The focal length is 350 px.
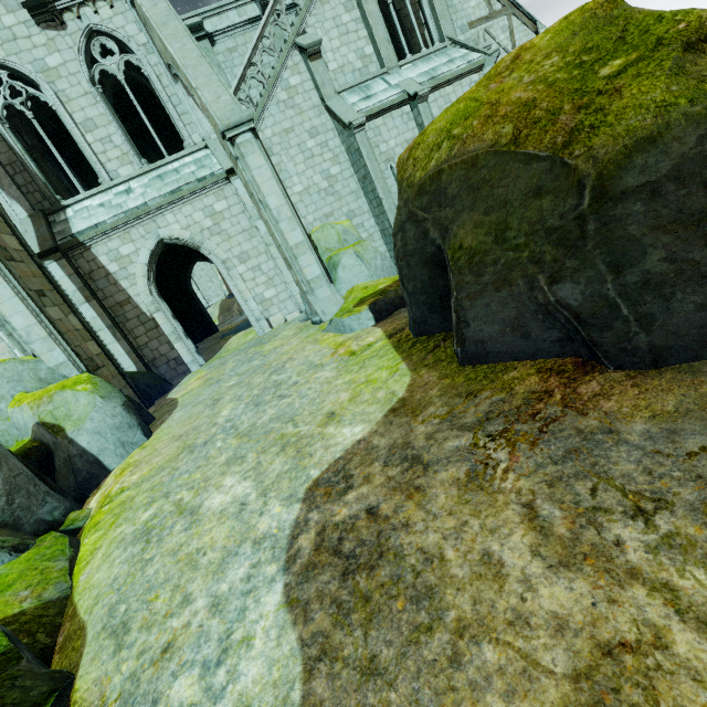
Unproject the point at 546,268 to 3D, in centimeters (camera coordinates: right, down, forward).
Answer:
(191, -84, 350)

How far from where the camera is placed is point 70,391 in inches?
300

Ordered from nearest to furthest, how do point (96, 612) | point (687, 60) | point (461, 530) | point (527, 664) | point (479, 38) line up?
point (527, 664), point (461, 530), point (687, 60), point (96, 612), point (479, 38)

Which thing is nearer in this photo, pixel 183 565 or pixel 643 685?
pixel 643 685

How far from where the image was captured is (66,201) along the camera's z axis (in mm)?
12242

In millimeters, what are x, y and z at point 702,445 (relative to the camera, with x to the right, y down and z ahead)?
(2228, 590, 2260)

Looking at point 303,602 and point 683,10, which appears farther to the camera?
point 683,10

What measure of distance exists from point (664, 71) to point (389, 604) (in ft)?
16.3

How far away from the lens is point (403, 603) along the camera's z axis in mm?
2230

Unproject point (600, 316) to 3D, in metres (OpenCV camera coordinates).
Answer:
(2.25, -0.34, 3.23)

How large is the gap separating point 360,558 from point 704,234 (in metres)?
3.69

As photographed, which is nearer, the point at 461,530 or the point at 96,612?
the point at 461,530

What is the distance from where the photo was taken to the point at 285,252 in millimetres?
10391

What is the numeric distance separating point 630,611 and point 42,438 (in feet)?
32.1

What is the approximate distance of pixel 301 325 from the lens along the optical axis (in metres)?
12.3

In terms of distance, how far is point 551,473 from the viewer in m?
2.58

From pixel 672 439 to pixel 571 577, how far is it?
1.24 meters

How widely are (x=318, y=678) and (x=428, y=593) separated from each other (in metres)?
0.79

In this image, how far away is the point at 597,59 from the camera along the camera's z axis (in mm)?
3984

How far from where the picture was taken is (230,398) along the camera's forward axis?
322 inches

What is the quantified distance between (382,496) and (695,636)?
79.7 inches

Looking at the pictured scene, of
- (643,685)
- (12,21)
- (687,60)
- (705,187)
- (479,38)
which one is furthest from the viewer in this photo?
(479,38)

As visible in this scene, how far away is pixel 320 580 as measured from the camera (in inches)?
105
